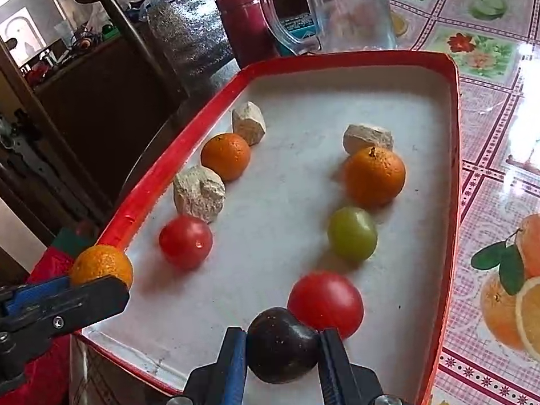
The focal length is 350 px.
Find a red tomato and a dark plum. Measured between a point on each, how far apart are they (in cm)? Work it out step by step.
Red tomato: at (326, 301), depth ≈ 14.1 cm
Dark plum: at (282, 344), depth ≈ 11.6 cm
Difference across the image ≈ 2.1 cm
Depth difference = 14.1 - 11.6 = 2.5 cm
Straight-line distance = √(difference across the image² + depth difference²) = √(2.1² + 2.5²) = 3.3 cm
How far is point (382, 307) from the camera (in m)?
0.16
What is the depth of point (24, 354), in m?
0.10
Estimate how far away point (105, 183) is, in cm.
115.4
